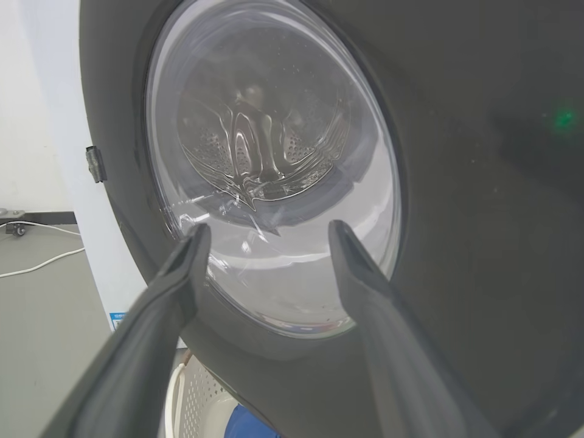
deeper of the point at (76,168) and the point at (68,237): The point at (68,237).
the point at (9,311) camera depth: 70.9 cm.
sensor-to-point at (62,358) distance: 61.6 cm.
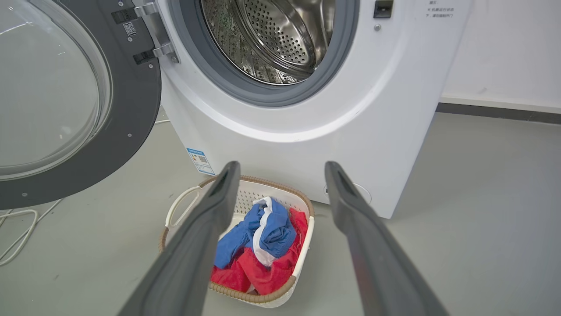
the point at (415,226) camera depth: 55.0 cm.
sensor-to-point at (501,223) distance: 52.1 cm.
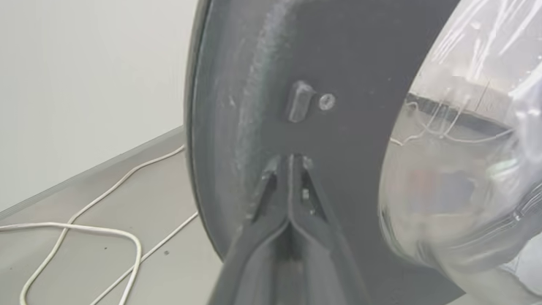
the point at (189,229) camera depth: 81.8 cm.
sensor-to-point at (192,235) distance: 80.0 cm.
